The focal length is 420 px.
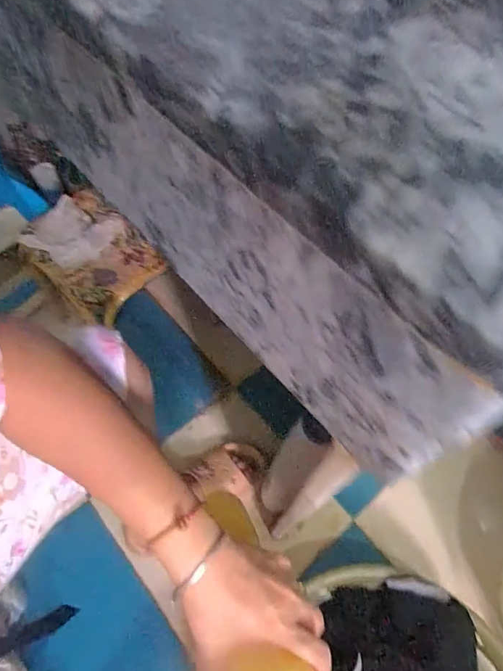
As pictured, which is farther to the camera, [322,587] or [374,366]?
[322,587]

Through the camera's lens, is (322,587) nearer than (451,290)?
No

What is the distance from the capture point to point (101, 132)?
0.789 ft

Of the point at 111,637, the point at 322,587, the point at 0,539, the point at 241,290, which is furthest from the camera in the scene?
the point at 111,637

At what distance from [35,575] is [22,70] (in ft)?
2.251

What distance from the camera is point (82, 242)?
66.5 centimetres

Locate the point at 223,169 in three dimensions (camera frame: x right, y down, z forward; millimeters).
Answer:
(-10, -59, 154)

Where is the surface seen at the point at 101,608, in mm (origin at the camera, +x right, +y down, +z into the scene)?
(-233, 428, 656)

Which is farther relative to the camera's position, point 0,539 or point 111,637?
point 111,637

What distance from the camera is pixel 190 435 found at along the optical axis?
78.9 cm

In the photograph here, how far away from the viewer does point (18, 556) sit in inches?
15.73

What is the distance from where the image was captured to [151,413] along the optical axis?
0.435 m

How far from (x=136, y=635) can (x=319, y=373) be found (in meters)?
0.669

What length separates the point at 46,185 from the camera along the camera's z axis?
0.940 meters

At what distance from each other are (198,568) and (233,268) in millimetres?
219

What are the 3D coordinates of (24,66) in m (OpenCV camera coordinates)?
(-0.143, -0.169, 0.279)

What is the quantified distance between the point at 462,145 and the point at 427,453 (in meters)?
0.108

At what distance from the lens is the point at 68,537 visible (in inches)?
26.71

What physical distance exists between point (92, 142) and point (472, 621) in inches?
26.08

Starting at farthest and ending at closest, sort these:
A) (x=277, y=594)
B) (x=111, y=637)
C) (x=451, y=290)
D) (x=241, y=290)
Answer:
(x=111, y=637) → (x=277, y=594) → (x=241, y=290) → (x=451, y=290)

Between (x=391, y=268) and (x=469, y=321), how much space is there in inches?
0.95

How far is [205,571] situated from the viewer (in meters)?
0.295

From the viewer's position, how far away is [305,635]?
0.989 feet
